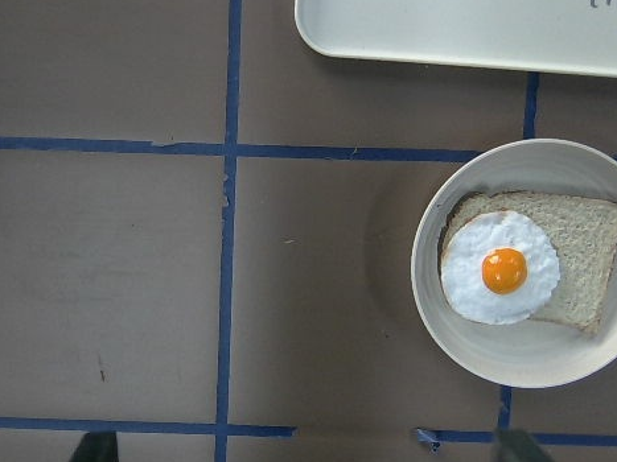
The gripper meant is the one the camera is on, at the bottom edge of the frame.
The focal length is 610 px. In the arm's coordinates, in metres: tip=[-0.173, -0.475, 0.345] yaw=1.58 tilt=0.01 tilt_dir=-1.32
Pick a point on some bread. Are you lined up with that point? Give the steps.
Bread: pixel (584, 227)
Where the gripper would land: (271, 250)
Gap right in the picture: about 0.248 m
Gap up in the picture: about 0.018 m
Picture right, in the arm's axes = (cos(yaw), sin(yaw)) = (cos(1.58), sin(1.58)) = (-0.009, 1.000)
Picture up, in the arm's axes = (-sin(yaw), cos(yaw)) = (-1.000, -0.009)
Move = gap right * picture right + gap up * picture up = 0.248 * (-0.009, 1.000) + 0.018 * (-1.000, -0.009) = (-0.020, 0.248) m
Goal = tip + move = (-0.173, -0.475) + (-0.020, 0.248) = (-0.193, -0.227) m
Distance to move = sqrt((-0.020)^2 + 0.248^2) = 0.249 m
Lined up (within 0.02 m)? 0.249 >= 0.02, so no
